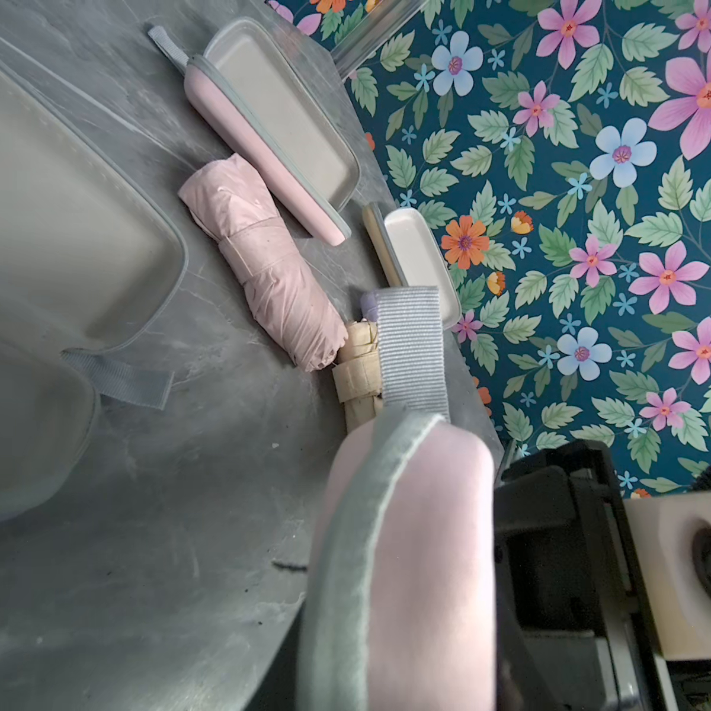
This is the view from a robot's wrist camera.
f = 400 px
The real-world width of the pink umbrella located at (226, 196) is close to 5.0 centimetres.
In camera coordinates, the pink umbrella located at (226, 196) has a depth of 27.9 centimetres.
